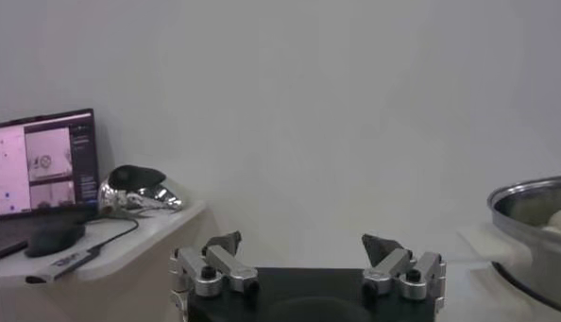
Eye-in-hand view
checking depth order, point (521, 30) or the laptop screen seen at (42, 165) nearer the camera?
Answer:
point (521, 30)
Point (399, 148) is less than 100 cm from camera, true? Reply YES or NO.
Answer:
YES
How much further away from here is point (75, 8) than point (498, 154) in centimeters? Number only.
Answer:
14.9
What's the camera's distance to point (128, 244) in centimeters? Number only.
Answer:
49.1
need distance point (399, 148) to point (281, 135)
[centimeters] Number only.
Answer:
25.9
